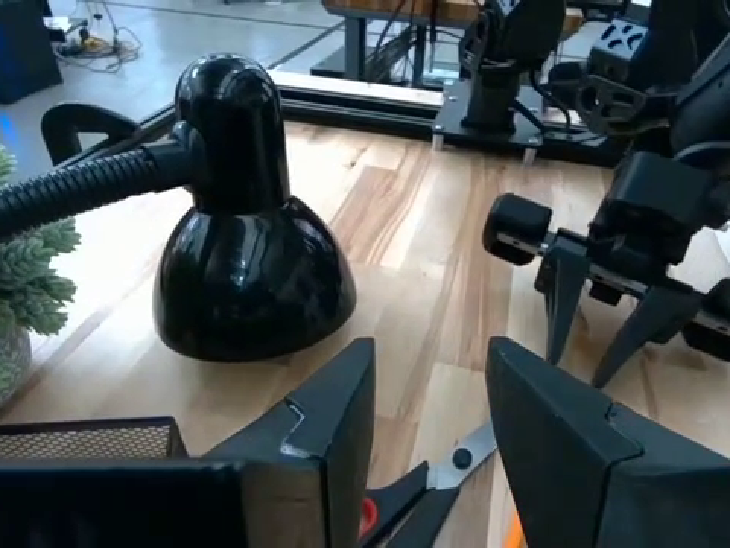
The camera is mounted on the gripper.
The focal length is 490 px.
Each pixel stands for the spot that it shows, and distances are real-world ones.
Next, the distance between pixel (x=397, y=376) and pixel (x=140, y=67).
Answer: 3798mm
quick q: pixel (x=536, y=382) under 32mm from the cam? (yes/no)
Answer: no
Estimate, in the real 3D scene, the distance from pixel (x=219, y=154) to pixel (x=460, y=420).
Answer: 202mm
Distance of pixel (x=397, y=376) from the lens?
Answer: 315mm
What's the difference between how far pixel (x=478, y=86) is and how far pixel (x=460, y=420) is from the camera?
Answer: 276mm
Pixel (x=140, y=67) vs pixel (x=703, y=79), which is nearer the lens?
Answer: pixel (x=703, y=79)
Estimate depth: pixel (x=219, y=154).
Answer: 265mm
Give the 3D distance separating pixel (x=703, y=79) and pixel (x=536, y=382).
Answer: 324mm
